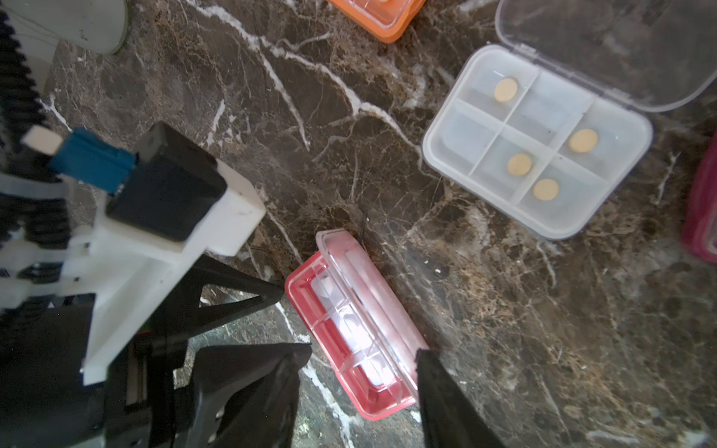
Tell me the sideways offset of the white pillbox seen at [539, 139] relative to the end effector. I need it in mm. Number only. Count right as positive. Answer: 94
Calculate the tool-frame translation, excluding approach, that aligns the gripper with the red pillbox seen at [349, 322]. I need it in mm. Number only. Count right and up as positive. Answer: [-7, -63]
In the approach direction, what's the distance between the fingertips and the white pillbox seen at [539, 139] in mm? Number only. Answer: 74
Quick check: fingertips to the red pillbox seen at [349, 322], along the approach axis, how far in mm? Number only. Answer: 79
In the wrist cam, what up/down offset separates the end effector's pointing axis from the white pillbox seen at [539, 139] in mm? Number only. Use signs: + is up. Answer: 65
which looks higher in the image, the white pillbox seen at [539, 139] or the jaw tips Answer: the white pillbox seen at [539, 139]
